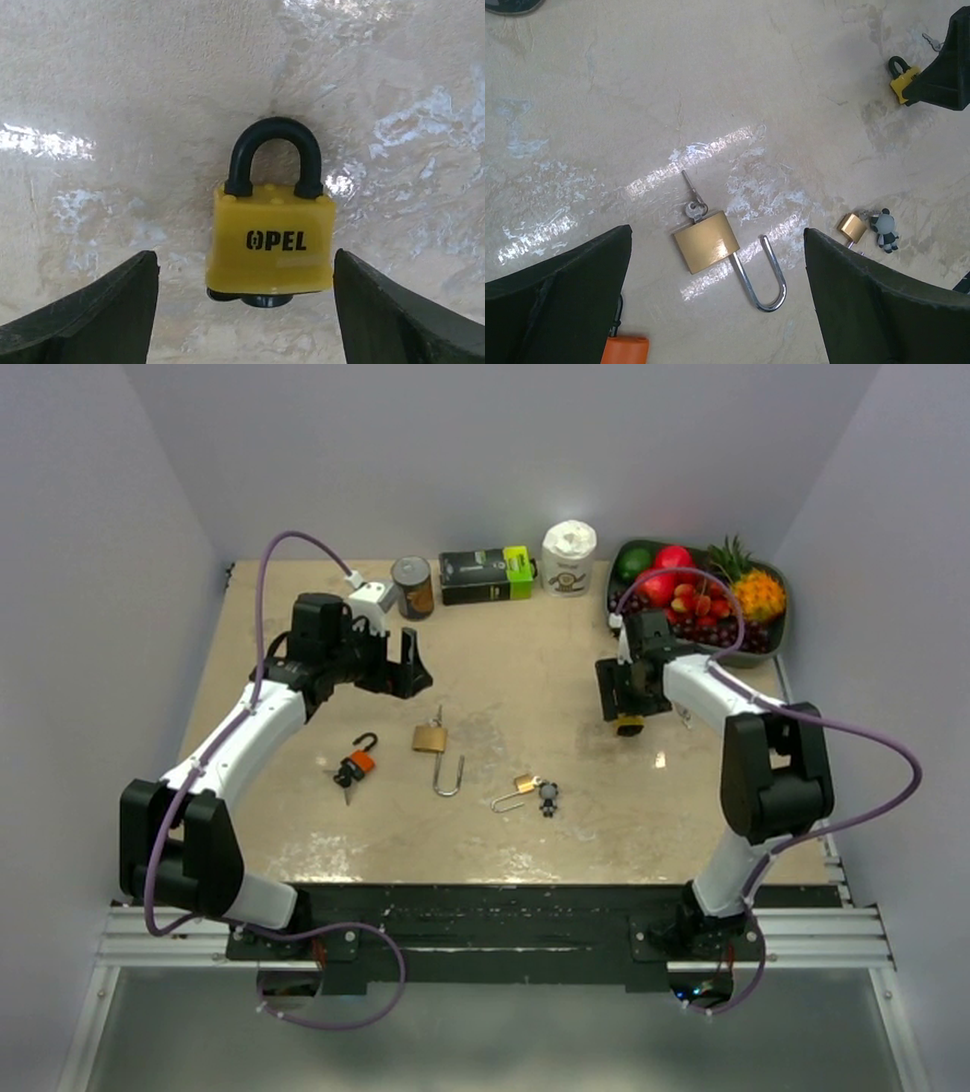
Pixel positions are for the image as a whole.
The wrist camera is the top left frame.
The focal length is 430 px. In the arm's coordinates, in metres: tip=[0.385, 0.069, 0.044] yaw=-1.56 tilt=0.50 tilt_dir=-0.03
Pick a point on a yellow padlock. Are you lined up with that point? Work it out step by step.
Yellow padlock: pixel (273, 241)
Spot straight below the gripper: (244, 258)
Gap right in the picture ≈ 0.010 m
Gap up in the picture ≈ 0.005 m
Picture right, in the arm's axes = (cos(yaw), sin(yaw)) = (cos(-1.56), sin(-1.56)) = (0.011, -1.000)
Picture up, in the arm's axes = (-sin(yaw), cos(yaw)) = (1.000, 0.011)
Move = gap right · picture right + gap up · picture up = 0.010 · (0.011, -1.000) + 0.005 · (1.000, 0.011) = (0.005, -0.010) m
Target = tip + move = (0.385, 0.069) + (0.005, -0.010) = (0.390, 0.059) m
Distance to move = √(0.005² + (-0.010)²) = 0.011 m
Lined up (within 0.02 m)? 0.011 < 0.02, so yes
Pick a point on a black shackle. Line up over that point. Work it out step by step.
Black shackle: pixel (272, 155)
Spot straight below the gripper: (244, 258)
Gap right in the picture ≈ 0.011 m
Gap up in the picture ≈ 0.029 m
Picture right, in the arm's axes = (cos(yaw), sin(yaw)) = (cos(-1.56), sin(-1.56)) = (0.011, -1.000)
Picture up, in the arm's axes = (-sin(yaw), cos(yaw)) = (1.000, 0.011)
Move = gap right · picture right + gap up · picture up = 0.011 · (0.011, -1.000) + 0.029 · (1.000, 0.011) = (0.029, -0.011) m
Target = tip + move = (0.385, 0.069) + (0.029, -0.011) = (0.414, 0.058) m
Distance to move = √(0.029² + (-0.011)²) = 0.031 m
Lined up before the move (within 0.02 m)? 0.031 ≥ 0.02, so no
